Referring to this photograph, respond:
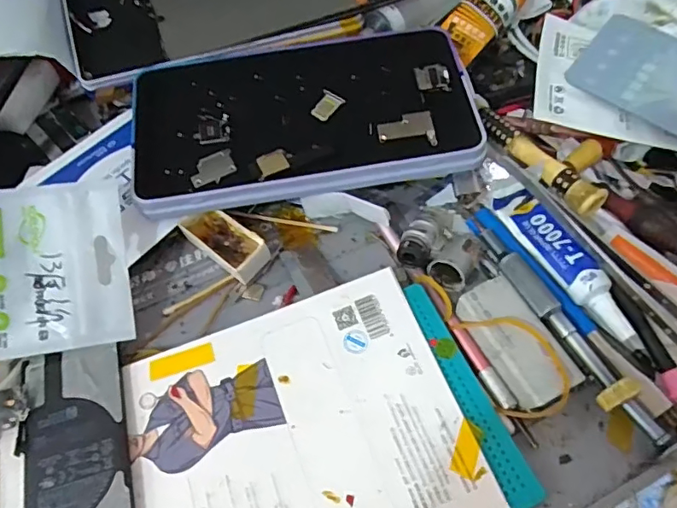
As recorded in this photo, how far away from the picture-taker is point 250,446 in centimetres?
23.5

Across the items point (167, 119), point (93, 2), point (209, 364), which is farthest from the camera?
point (93, 2)

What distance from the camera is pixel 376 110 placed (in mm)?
303

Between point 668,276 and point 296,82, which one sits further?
point 296,82

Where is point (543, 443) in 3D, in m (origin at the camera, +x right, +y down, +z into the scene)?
(0.091, 0.084, 0.240)

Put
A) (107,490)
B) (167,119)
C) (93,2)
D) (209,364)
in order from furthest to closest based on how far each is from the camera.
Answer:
(93,2), (167,119), (209,364), (107,490)

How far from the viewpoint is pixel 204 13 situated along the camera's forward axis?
34.6 centimetres

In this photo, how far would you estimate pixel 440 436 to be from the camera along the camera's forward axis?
23.4 cm

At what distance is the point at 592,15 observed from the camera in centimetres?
34.5

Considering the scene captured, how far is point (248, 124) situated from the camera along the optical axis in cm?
30.2

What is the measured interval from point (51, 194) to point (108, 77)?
0.329ft

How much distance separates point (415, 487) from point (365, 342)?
67 millimetres

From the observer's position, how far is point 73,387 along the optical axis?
0.794ft

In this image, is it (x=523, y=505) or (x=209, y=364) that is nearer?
(x=523, y=505)

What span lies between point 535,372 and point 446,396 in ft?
0.134

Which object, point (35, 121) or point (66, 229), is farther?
point (35, 121)

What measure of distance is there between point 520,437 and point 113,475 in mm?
176

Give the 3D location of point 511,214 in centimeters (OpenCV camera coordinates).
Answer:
(9.3, -2.1, 28.8)

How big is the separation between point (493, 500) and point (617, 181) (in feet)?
0.626

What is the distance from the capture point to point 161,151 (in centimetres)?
29.2

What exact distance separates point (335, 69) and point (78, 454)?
242 mm

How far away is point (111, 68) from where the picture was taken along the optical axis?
13.09 inches

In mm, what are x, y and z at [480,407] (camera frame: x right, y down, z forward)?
(64, 69, 242)
